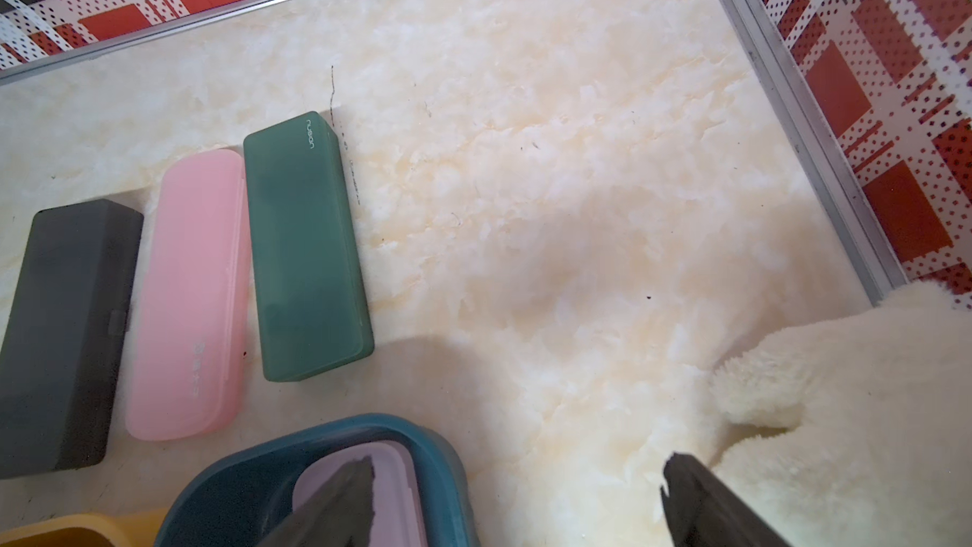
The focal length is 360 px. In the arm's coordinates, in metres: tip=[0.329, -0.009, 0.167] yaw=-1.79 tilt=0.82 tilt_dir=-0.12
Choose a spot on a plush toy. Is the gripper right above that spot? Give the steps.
Plush toy: pixel (893, 391)
Where the gripper would land: (545, 451)
Gap right in the picture ≈ 0.147 m
Gap up in the picture ≈ 0.029 m
Picture right, in the arm's axes = (cos(yaw), sin(yaw)) = (cos(-1.79), sin(-1.79)) = (-0.217, -0.976)
Picture up, in the arm's axes = (-sin(yaw), cos(yaw)) = (0.976, -0.217)
Move = gap right × picture right + gap up × picture up = 0.147 × (-0.217, -0.976) + 0.029 × (0.976, -0.217) = (-0.004, -0.150) m
Target = tip + move = (0.329, -0.009) + (-0.004, -0.150) = (0.325, -0.159) m
Distance to move = √((-0.004)² + (-0.150)²) = 0.150 m
Lined up (within 0.02 m)? 0.150 ≥ 0.02, so no
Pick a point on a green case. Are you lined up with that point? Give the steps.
Green case: pixel (312, 304)
Where the gripper would land: (545, 451)
Gap right in the picture ≈ -0.169 m
Gap up in the picture ≈ 0.090 m
Picture right, in the arm's axes = (cos(yaw), sin(yaw)) = (cos(-1.79), sin(-1.79)) = (-0.217, -0.976)
Picture up, in the arm's axes = (-sin(yaw), cos(yaw)) = (0.976, -0.217)
Move = gap right × picture right + gap up × picture up = -0.169 × (-0.217, -0.976) + 0.090 × (0.976, -0.217) = (0.125, 0.145) m
Target = tip + move = (0.329, -0.009) + (0.125, 0.145) = (0.454, 0.136) m
Distance to move = √(0.125² + 0.145²) = 0.191 m
Lined up (within 0.02 m)? 0.191 ≥ 0.02, so no
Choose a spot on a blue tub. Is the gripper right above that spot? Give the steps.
Blue tub: pixel (237, 501)
Where the gripper would land: (545, 451)
Gap right in the picture ≈ -0.190 m
Gap up in the picture ≈ -0.029 m
Picture right, in the arm's axes = (cos(yaw), sin(yaw)) = (cos(-1.79), sin(-1.79)) = (-0.217, -0.976)
Picture up, in the arm's axes = (-sin(yaw), cos(yaw)) = (0.976, -0.217)
Move = gap right × picture right + gap up × picture up = -0.190 × (-0.217, -0.976) + (-0.029) × (0.976, -0.217) = (0.013, 0.192) m
Target = tip + move = (0.329, -0.009) + (0.013, 0.192) = (0.342, 0.183) m
Distance to move = √(0.013² + 0.192²) = 0.192 m
Lined up (within 0.02 m)? 0.192 ≥ 0.02, so no
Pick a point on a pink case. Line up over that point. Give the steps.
Pink case: pixel (186, 364)
Where the gripper would land: (545, 451)
Gap right in the picture ≈ -0.268 m
Gap up in the picture ≈ 0.051 m
Picture right, in the arm's axes = (cos(yaw), sin(yaw)) = (cos(-1.79), sin(-1.79)) = (-0.217, -0.976)
Picture up, in the arm's axes = (-sin(yaw), cos(yaw)) = (0.976, -0.217)
Move = gap right × picture right + gap up × picture up = -0.268 × (-0.217, -0.976) + 0.051 × (0.976, -0.217) = (0.108, 0.251) m
Target = tip + move = (0.329, -0.009) + (0.108, 0.251) = (0.437, 0.242) m
Distance to move = √(0.108² + 0.251²) = 0.273 m
Lined up to begin with (within 0.02 m)? 0.273 ≥ 0.02, so no
